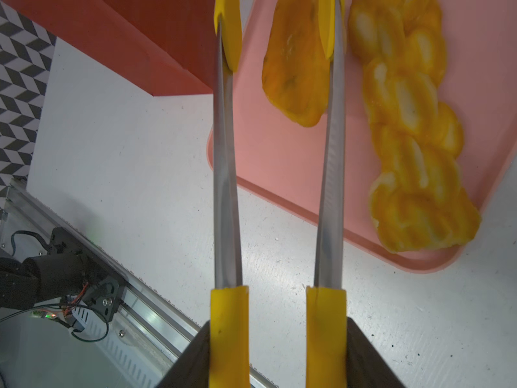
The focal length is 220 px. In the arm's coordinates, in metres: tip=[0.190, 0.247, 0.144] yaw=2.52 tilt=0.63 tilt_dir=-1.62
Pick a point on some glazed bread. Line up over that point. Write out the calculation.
Glazed bread: at (294, 73)
Going straight down, the gripper lands at: (272, 326)
Gap right in the image ≈ -0.002 m
Gap up in the image ≈ 0.139 m
Image right, in the arm's axes = (cos(yaw), sin(yaw)) = (cos(2.52), sin(2.52)) = (-0.813, 0.582)
Image up, in the arm's axes = (-sin(yaw), cos(yaw)) = (-0.582, -0.813)
Move = gap right · image right + gap up · image up = -0.002 · (-0.813, 0.582) + 0.139 · (-0.582, -0.813) = (-0.079, -0.114) m
New position = tip + move = (0.190, 0.247) + (-0.079, -0.114) = (0.111, 0.133) m
Distance to move = √((-0.079)² + (-0.114)²) = 0.139 m
Lined up already (within 0.02 m)? 0.139 ≥ 0.02, so no
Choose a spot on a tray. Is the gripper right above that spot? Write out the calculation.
Tray: at (273, 160)
Going straight down, the gripper lands at: (272, 326)
Gap right in the image ≈ -0.042 m
Gap up in the image ≈ 0.099 m
Image right, in the arm's axes = (cos(yaw), sin(yaw)) = (cos(2.52), sin(2.52)) = (-0.813, 0.582)
Image up, in the arm's axes = (-sin(yaw), cos(yaw)) = (-0.582, -0.813)
Move = gap right · image right + gap up · image up = -0.042 · (-0.813, 0.582) + 0.099 · (-0.582, -0.813) = (-0.023, -0.105) m
New position = tip + move = (0.190, 0.247) + (-0.023, -0.105) = (0.167, 0.142) m
Distance to move = √((-0.023)² + (-0.105)²) = 0.107 m
Lined up (within 0.02 m)? 0.107 ≥ 0.02, so no
